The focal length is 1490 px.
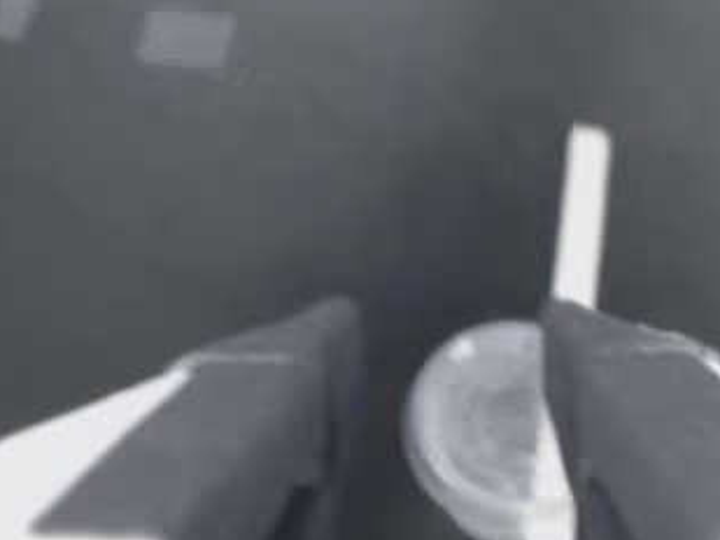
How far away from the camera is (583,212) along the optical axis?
0.366 m

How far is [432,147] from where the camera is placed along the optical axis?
377 mm

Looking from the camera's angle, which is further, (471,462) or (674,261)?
(674,261)

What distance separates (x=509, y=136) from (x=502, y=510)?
121 millimetres

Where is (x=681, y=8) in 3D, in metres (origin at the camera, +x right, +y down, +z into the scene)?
(0.089, -0.073, 0.405)

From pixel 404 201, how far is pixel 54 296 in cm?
8.6

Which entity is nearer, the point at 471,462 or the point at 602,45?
the point at 471,462

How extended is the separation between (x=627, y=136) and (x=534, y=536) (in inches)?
4.70

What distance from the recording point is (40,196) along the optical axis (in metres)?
0.366

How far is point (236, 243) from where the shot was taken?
14.17 inches

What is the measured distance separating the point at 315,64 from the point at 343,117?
1.9cm

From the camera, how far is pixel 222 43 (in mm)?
395

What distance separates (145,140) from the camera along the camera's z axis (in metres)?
0.376

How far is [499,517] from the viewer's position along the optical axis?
0.294 meters

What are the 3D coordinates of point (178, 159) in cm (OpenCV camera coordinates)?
(-4.5, -2.8, 37.3)

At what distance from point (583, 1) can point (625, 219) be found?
0.244 feet

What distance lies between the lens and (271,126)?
14.93 inches

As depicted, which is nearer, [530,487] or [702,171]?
[530,487]

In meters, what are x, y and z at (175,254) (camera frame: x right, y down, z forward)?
(-0.044, -0.004, 0.358)

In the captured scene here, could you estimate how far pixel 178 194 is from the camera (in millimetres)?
367

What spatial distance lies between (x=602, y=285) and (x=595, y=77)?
0.215 feet
